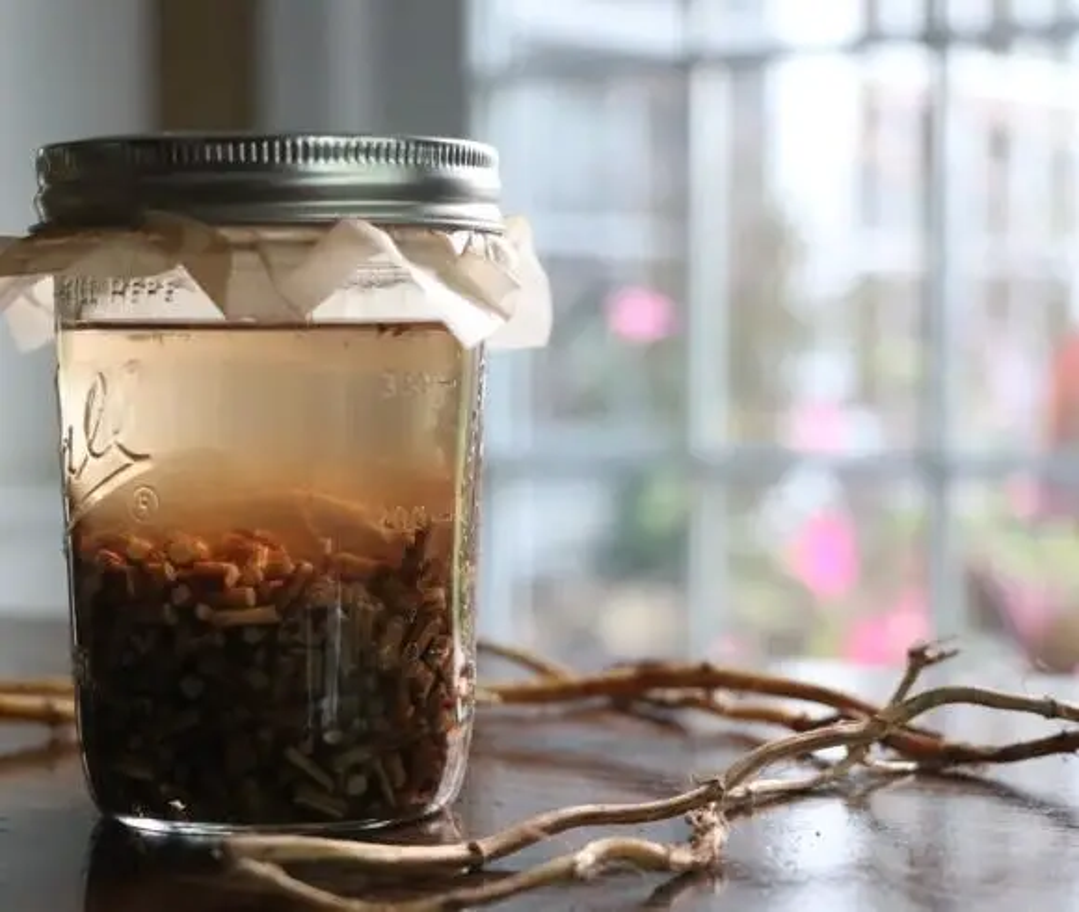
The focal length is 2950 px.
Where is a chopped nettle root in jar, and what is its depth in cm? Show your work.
Pixel: (266, 680)
Edge pixels: (80, 657), (467, 698)
Size in pixels = √((467 − 80)² + (698 − 657)²) = 389 px
True size ≈ 7.4 cm
Distance from the camera = focal length × true size / size in pixels = 2950 × 7.4 / 389 = 56.1 cm
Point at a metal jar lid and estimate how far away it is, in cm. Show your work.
Pixel: (268, 179)
Edge pixels: (38, 179), (499, 187)
Size in pixels = √((499 − 38)² + (187 − 179)²) = 461 px
True size ≈ 8.5 cm
Distance from the camera = focal length × true size / size in pixels = 2950 × 8.5 / 461 = 54.4 cm
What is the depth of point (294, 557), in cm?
55.8
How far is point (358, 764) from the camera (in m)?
0.563
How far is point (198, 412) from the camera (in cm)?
56.3
